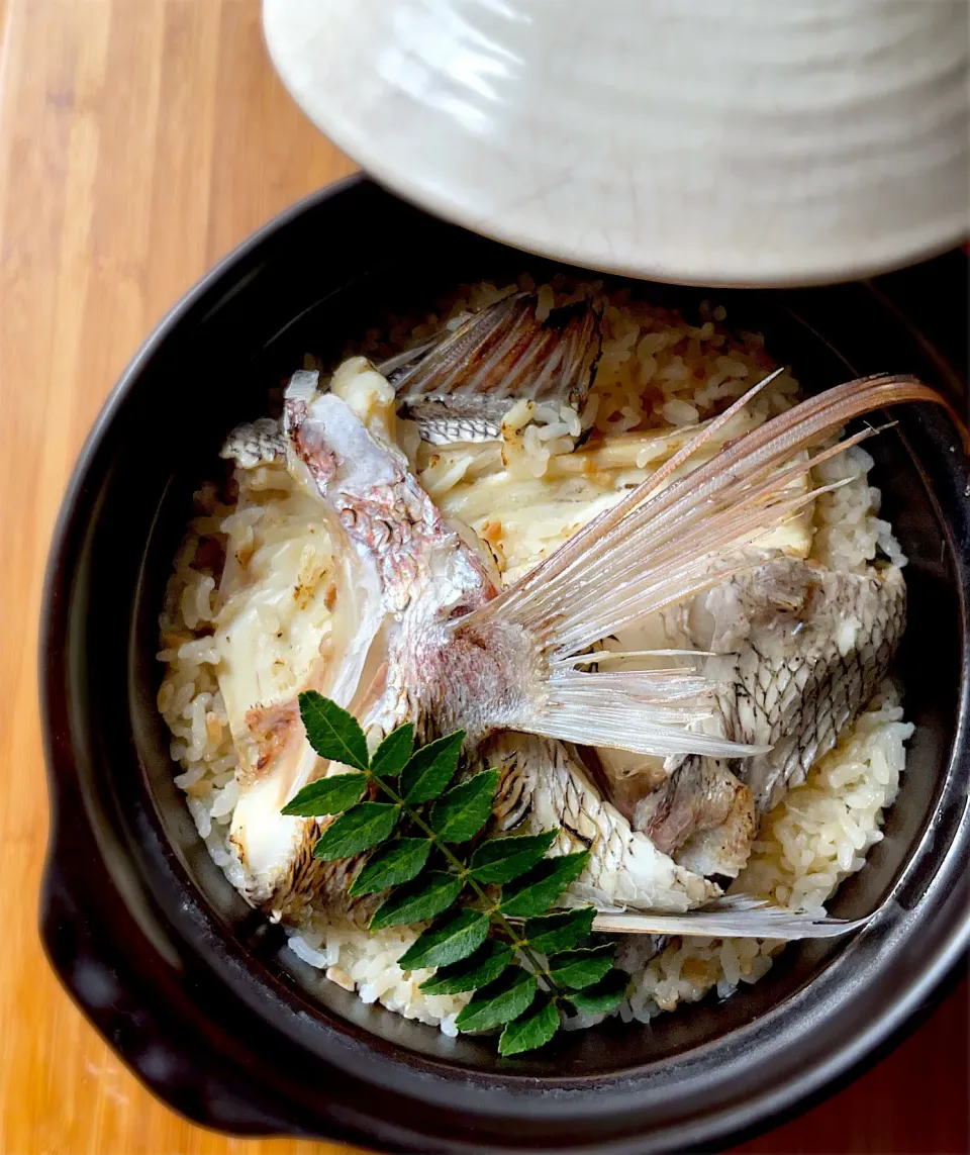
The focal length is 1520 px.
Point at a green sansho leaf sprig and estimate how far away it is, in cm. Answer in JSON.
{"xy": [457, 881], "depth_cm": 33.9}
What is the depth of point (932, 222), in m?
0.290
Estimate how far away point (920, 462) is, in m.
0.369
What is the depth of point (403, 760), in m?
0.329
